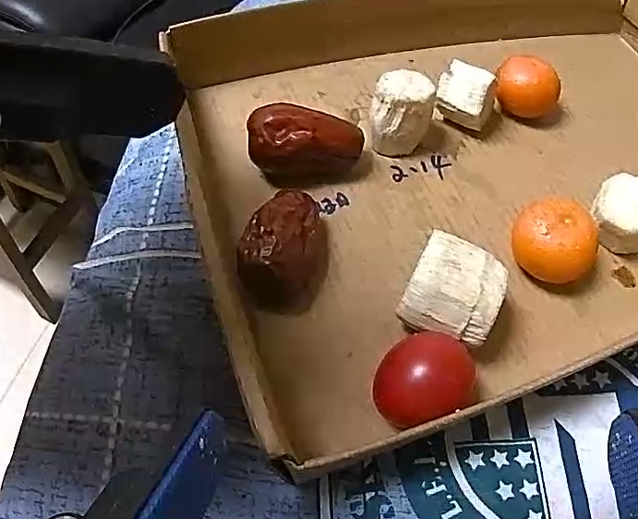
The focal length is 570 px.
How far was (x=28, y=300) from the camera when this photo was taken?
112.7cm

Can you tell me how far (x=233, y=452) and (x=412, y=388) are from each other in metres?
0.062

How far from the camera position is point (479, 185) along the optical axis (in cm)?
23.9

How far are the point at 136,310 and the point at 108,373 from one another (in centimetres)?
2.7

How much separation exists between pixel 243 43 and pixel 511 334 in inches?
7.34

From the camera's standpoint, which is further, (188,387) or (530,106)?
(530,106)

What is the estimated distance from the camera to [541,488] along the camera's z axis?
6.65 inches

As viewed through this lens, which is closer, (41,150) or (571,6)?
(571,6)

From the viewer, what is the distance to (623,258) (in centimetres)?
22.1

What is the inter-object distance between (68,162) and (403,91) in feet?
3.160

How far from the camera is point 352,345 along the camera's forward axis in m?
0.196

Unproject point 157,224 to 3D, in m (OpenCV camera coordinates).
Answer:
(-0.068, -0.014, 0.233)

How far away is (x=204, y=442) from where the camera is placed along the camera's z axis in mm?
106

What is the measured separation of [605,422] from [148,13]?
45.73 inches

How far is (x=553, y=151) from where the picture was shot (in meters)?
0.254

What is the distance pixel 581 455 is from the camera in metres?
0.175

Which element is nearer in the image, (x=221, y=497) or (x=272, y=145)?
(x=221, y=497)

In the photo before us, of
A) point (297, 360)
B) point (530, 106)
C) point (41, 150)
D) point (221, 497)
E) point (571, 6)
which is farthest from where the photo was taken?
point (41, 150)

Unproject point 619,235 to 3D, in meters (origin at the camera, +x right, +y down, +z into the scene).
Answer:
(0.123, -0.010, 0.211)

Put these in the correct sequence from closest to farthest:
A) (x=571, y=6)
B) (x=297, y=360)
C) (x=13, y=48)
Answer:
(x=13, y=48) → (x=297, y=360) → (x=571, y=6)

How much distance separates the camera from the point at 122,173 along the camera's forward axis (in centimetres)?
26.7

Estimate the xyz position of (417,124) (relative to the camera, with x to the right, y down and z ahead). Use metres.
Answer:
(0.041, -0.057, 0.234)

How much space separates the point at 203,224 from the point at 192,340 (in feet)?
0.141
